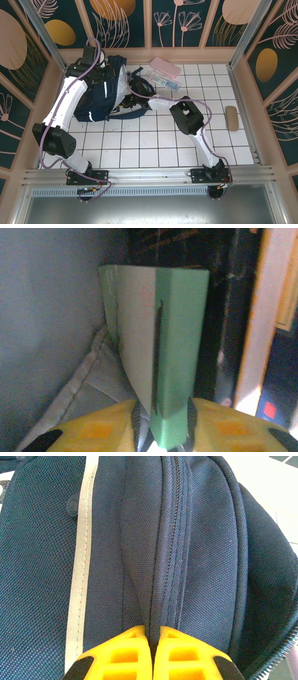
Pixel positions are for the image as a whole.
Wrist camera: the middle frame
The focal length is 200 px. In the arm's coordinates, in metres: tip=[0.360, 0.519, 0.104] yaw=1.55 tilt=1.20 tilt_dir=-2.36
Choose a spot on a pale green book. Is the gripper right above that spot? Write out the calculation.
Pale green book: at (174, 344)
Spot straight below the gripper: (169, 408)
Gap right in the image ≈ 0.015 m
Gap up in the image ≈ 0.028 m
Image right, in the arm's axes = (cos(yaw), sin(yaw)) = (cos(1.55), sin(1.55)) = (0.021, 1.000)
Image up, in the arm's axes = (-sin(yaw), cos(yaw)) = (-1.000, 0.021)
Move = gap right × image right + gap up × image up = 0.015 × (0.021, 1.000) + 0.028 × (-1.000, 0.021) = (-0.028, 0.016) m
Target = tip + move = (0.360, 0.519) + (-0.028, 0.016) = (0.332, 0.535) m
Distance to move = √((-0.028)² + 0.016²) = 0.032 m
Lined up (within 0.02 m)? 0.032 ≥ 0.02, so no
